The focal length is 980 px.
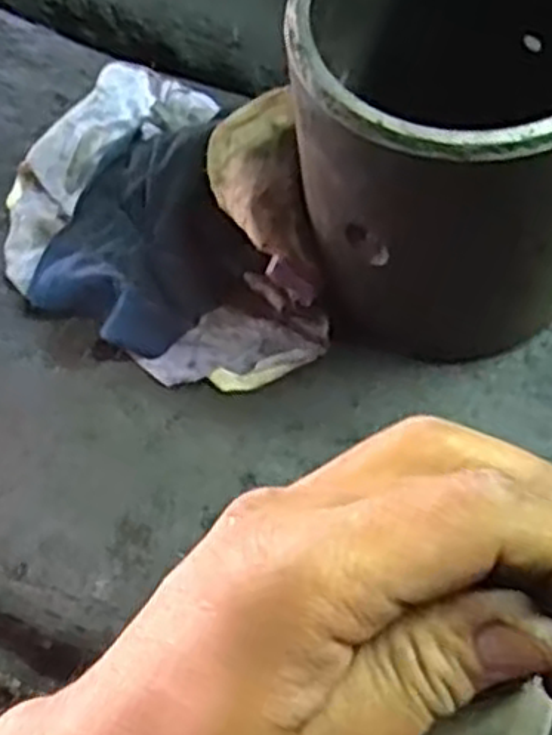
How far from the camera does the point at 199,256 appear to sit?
1.327 ft

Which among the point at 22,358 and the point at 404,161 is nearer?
the point at 404,161

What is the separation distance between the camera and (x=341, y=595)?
0.643ft

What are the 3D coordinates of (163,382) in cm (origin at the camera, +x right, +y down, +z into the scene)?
(-4.5, 0.6, 39.0)

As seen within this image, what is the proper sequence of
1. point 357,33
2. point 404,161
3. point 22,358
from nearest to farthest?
point 404,161 → point 357,33 → point 22,358

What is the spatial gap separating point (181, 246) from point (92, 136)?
72mm

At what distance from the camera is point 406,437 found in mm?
242

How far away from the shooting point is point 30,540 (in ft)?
1.166

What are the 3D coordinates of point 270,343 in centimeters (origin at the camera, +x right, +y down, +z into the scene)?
(-0.3, -1.0, 39.4)

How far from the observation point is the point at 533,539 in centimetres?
19.8

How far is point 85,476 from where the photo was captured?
0.368 metres

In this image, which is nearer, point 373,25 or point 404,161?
point 404,161

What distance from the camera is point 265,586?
0.648 ft

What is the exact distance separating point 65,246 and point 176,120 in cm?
7.9

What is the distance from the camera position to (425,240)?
0.319 metres

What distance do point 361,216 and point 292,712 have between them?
17.5 centimetres

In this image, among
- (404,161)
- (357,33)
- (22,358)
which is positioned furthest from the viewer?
(22,358)

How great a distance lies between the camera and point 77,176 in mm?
431

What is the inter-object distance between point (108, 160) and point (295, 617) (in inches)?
10.99

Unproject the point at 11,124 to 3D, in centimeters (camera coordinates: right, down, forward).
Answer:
(-12.8, -11.7, 46.6)

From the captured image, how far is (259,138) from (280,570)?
230mm

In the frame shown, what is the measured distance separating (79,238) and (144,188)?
36mm
